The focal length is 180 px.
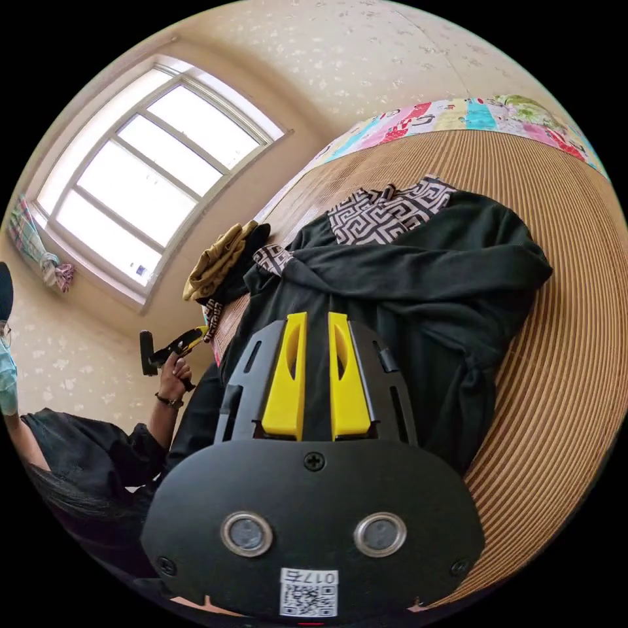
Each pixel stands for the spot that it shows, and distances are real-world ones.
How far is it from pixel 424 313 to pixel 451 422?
0.114m

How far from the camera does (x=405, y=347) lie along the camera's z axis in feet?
0.611

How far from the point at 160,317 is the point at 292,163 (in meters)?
1.864

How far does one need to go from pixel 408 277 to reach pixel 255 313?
1.014ft

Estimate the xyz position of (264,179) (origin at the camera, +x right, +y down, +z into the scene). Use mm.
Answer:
(-424, -1237, 1289)

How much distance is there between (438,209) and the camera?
219mm

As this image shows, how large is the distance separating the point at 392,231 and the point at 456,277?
0.445 ft

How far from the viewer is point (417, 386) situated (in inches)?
6.41

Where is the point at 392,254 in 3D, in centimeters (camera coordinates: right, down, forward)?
(10.9, -9.2, 22.8)

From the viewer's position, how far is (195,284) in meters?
0.547

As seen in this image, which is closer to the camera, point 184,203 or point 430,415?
point 430,415

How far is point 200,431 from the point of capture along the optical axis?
15.17 inches

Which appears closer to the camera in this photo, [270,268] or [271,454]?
[271,454]

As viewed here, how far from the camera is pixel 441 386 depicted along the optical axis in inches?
5.79

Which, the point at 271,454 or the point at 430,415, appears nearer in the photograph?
the point at 271,454

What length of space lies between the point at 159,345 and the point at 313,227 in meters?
1.865

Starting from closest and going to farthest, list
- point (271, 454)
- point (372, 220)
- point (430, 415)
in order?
point (271, 454) < point (430, 415) < point (372, 220)

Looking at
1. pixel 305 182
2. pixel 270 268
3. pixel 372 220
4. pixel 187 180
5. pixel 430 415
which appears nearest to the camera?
pixel 430 415

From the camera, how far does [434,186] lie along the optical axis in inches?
9.33

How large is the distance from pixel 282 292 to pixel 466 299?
1.033ft

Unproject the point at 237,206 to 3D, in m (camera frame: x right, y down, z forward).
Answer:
(-0.636, -0.971, 1.296)

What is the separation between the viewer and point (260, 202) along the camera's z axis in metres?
1.360

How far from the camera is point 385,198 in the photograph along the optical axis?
0.297 metres
